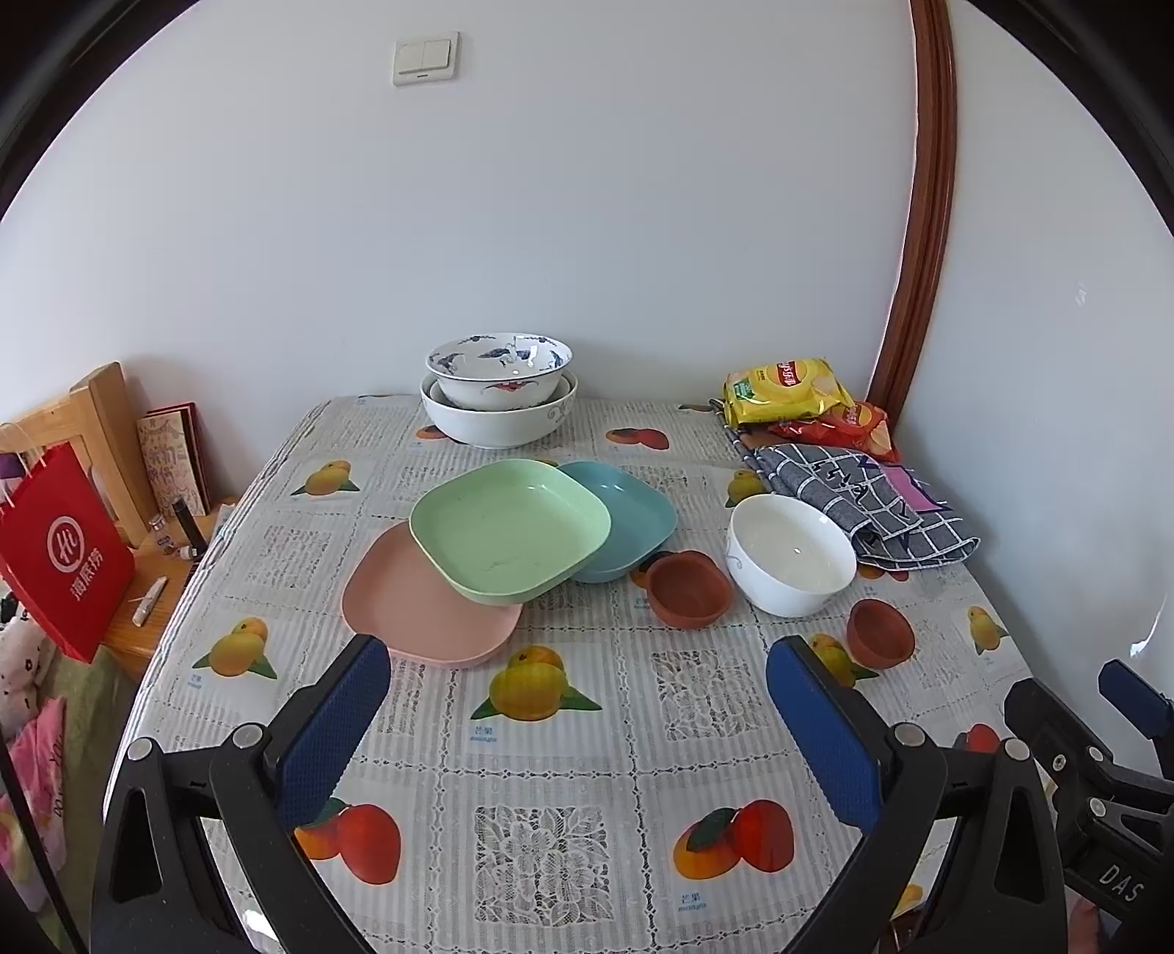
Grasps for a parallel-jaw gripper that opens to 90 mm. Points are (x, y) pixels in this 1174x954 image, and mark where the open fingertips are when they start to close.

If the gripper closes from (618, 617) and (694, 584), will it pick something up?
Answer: No

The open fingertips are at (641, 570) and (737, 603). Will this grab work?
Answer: No

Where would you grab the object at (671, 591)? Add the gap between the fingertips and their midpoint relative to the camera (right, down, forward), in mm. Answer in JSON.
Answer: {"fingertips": [[638, 578], [723, 638]], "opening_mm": 89, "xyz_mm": [80, 78, 355]}

